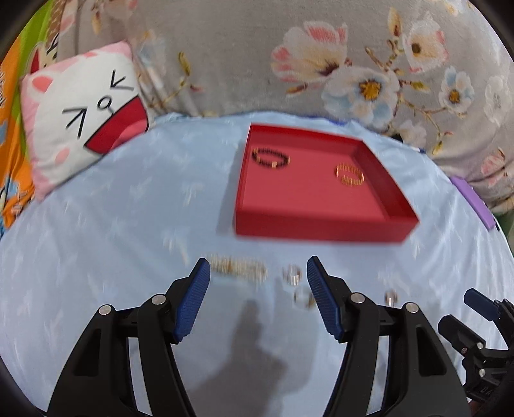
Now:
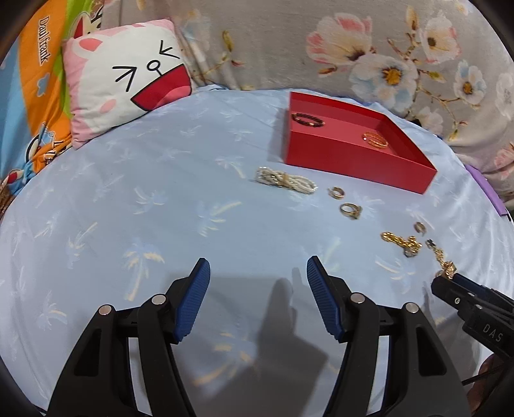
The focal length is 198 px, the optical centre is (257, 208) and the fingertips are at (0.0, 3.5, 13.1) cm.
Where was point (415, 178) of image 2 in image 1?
[392, 232]
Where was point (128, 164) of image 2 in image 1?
[81, 237]
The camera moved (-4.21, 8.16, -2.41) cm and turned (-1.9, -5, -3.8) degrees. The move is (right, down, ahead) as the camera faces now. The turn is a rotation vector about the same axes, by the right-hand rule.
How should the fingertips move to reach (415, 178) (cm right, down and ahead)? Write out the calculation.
In image 1: (392, 232)
Lens distortion: too large to triangulate
Estimated depth ~ 22.2 cm
Right of the camera ~ 23.4 cm
Down from the camera ~ -4.4 cm
Offset = (right, down, depth) - fingertips = (23.4, -4.4, 22.2) - (0.0, 3.5, 13.1) = (23.4, -7.9, 9.1) cm
Would closing now pinch that exact spot? no
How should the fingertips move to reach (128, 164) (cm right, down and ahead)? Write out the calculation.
In image 1: (81, 237)
Lens distortion: too large to triangulate
Estimated depth ~ 23.5 cm
Right of the camera ~ -18.6 cm
Down from the camera ~ -6.4 cm
Offset = (right, down, depth) - fingertips = (-18.6, -6.4, 23.5) - (0.0, 3.5, 13.1) = (-18.6, -9.9, 10.4) cm
Would closing now pinch that exact spot? no
